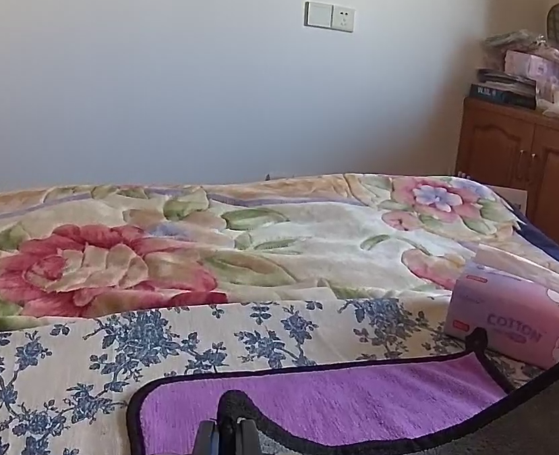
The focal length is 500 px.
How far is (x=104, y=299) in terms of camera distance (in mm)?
490

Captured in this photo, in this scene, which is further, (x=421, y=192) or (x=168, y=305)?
(x=421, y=192)

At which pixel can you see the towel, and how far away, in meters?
(327, 406), 0.325 meters

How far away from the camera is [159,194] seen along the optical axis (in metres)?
0.799

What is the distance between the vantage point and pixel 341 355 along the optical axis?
1.321 feet

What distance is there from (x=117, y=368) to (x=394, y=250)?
0.456 m

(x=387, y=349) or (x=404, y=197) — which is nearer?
(x=387, y=349)

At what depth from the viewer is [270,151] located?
1.677m

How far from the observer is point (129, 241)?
25.57 inches

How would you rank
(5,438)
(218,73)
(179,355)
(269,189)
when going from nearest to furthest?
(5,438)
(179,355)
(269,189)
(218,73)

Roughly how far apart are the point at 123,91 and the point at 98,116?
108 mm

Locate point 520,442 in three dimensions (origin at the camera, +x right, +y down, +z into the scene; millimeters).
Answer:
(123, 100, 213)

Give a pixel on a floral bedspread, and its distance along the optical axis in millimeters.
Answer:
(104,261), 592 millimeters

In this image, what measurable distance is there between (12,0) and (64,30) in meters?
0.202

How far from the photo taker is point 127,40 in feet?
4.681

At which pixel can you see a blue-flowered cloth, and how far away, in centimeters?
(9, 389), 30.7 centimeters

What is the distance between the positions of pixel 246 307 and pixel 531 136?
4.713ft

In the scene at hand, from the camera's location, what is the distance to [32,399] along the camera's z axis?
0.983 feet

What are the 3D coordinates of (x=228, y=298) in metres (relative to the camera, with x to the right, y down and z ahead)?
(-0.050, 0.070, 0.490)

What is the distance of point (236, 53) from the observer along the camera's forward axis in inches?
60.78
